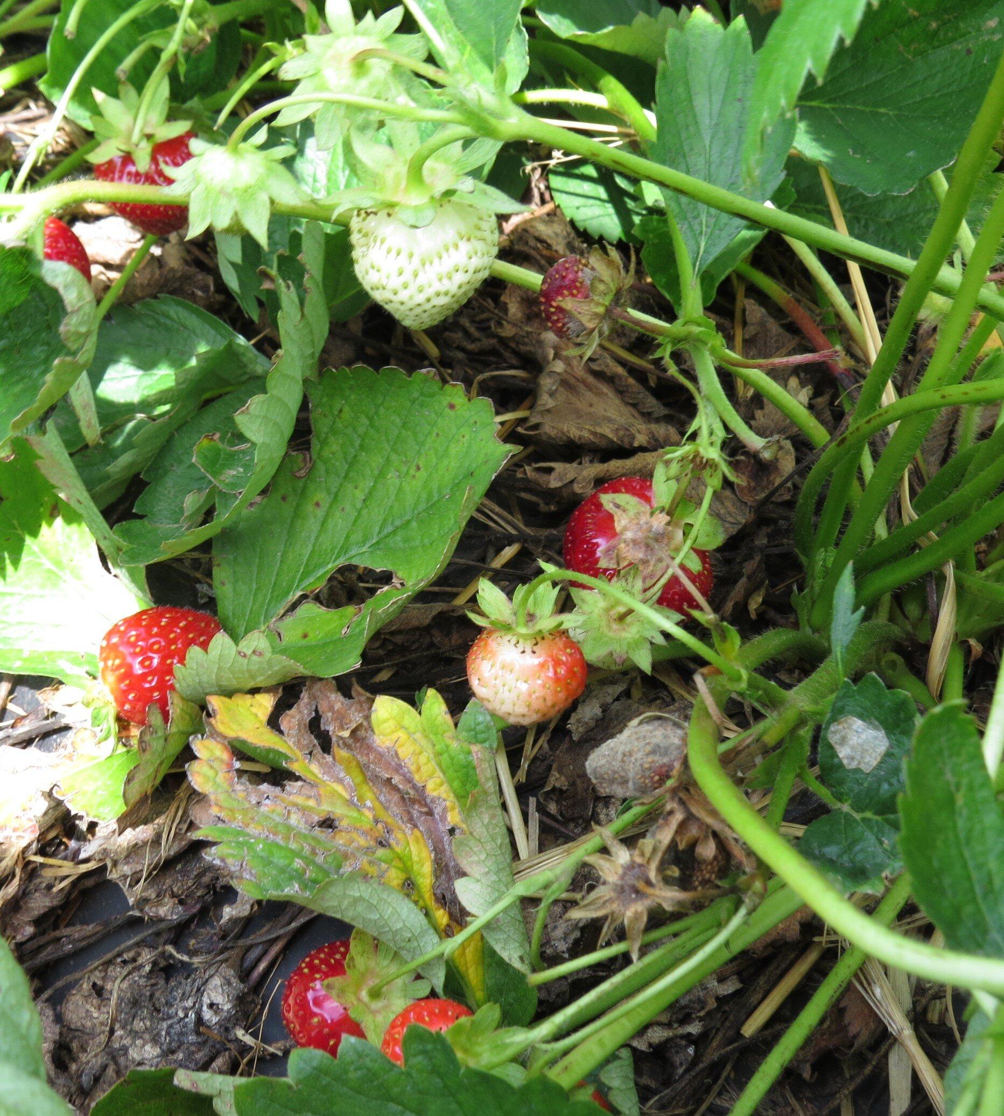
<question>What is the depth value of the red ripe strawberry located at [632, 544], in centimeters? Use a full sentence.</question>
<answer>From where the picture was taken, the red ripe strawberry located at [632, 544] is about 28.2 cm away.</answer>
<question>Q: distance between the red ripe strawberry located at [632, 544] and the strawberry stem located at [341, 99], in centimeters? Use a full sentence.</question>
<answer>The straight-line distance between the red ripe strawberry located at [632, 544] and the strawberry stem located at [341, 99] is 10.0 cm.</answer>
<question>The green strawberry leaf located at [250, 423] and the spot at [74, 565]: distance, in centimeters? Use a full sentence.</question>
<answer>The distance of the green strawberry leaf located at [250, 423] from the spot at [74, 565] is about 7.1 cm.</answer>
